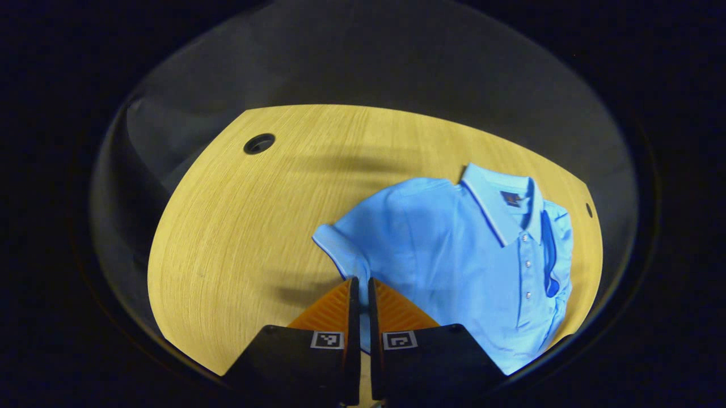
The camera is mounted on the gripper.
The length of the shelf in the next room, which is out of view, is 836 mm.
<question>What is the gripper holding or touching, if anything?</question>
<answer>The gripper appears to be pinching the edge of a light blue sleeve.</answer>
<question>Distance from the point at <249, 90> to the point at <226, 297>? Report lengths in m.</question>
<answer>0.388 meters</answer>
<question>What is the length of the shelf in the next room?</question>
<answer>The shelf in the next room is 836 mm long.</answer>
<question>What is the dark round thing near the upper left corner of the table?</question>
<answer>It looks like a round black-rimmed hole in the tabletop.</answer>
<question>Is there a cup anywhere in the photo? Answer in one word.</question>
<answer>No</answer>
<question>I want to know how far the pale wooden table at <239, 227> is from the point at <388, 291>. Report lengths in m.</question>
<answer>0.165 meters</answer>
